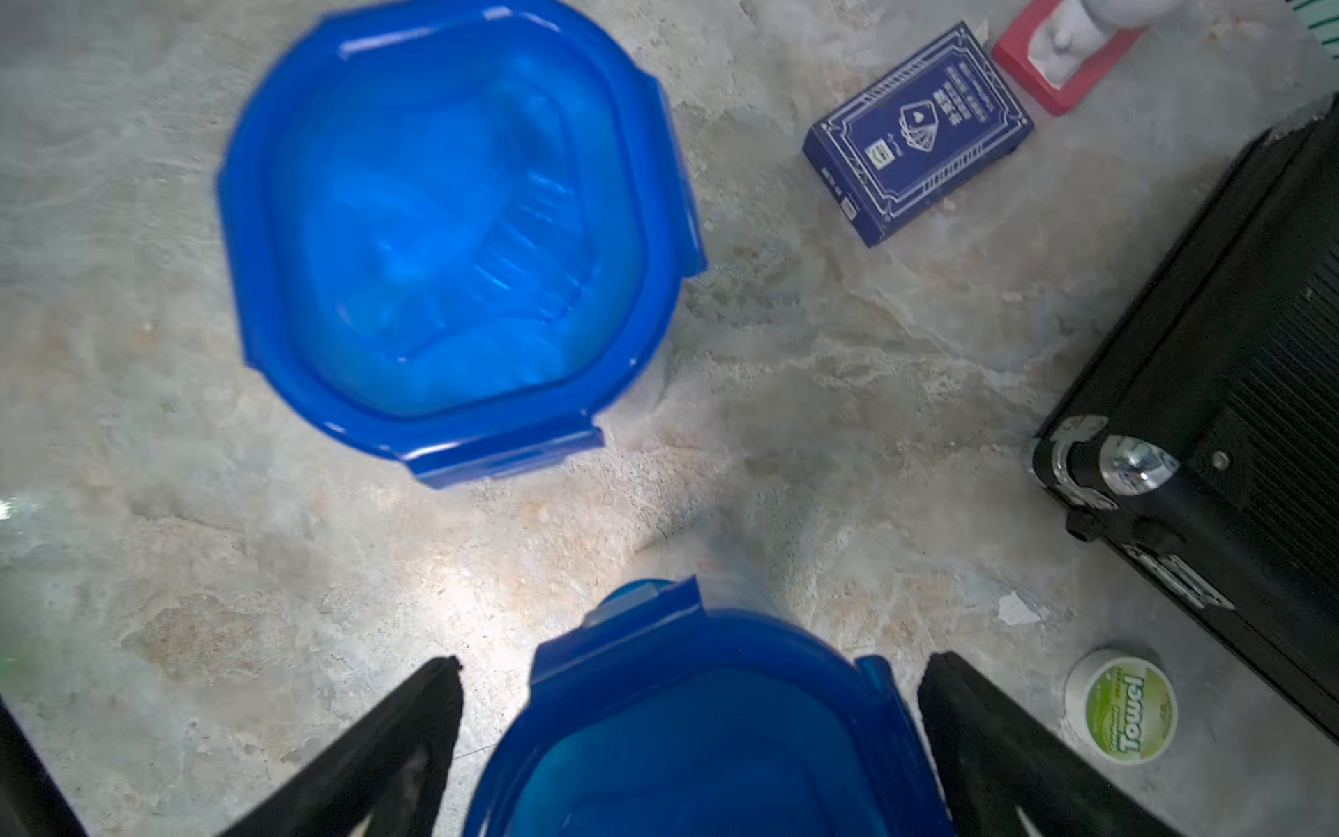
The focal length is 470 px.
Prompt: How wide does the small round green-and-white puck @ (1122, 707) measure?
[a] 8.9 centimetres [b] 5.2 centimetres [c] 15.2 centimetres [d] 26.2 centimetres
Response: b

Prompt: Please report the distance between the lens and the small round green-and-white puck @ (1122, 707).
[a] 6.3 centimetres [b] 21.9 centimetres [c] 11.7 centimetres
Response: b

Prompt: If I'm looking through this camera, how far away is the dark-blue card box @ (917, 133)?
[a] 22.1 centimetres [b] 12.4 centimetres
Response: a

